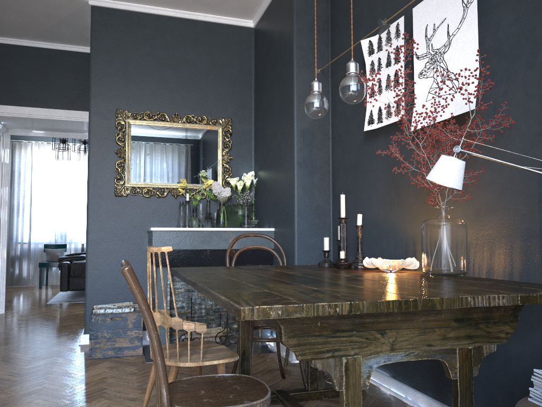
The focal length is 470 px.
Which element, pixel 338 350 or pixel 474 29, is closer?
pixel 338 350

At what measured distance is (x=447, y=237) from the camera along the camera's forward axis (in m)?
1.85

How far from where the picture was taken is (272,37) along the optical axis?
4.03 metres

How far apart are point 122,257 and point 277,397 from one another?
7.16ft

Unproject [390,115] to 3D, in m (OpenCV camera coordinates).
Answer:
(0.66, -0.53, 2.61)

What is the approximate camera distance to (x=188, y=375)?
304 centimetres

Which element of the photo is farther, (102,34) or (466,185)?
(102,34)

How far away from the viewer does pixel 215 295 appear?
4.47 feet

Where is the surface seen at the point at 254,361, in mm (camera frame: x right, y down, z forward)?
(-120, 1084, 3381)

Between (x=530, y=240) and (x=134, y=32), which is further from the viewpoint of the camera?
(x=134, y=32)

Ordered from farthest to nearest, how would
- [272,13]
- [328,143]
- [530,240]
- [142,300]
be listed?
[272,13] → [328,143] → [530,240] → [142,300]

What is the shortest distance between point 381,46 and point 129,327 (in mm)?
2632

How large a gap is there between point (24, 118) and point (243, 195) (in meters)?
2.75

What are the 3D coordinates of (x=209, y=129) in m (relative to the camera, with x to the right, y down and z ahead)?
(-0.57, -0.76, 4.39)

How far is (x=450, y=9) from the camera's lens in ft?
7.04

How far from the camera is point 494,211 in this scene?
2002 mm

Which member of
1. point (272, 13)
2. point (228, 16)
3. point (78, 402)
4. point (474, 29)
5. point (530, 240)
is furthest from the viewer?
point (228, 16)

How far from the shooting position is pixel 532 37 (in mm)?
1826

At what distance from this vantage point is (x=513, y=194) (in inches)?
75.0

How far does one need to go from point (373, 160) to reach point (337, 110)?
0.68 meters

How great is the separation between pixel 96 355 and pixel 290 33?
9.25 feet

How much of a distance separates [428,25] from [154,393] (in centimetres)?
245

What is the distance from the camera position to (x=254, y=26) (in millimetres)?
4576
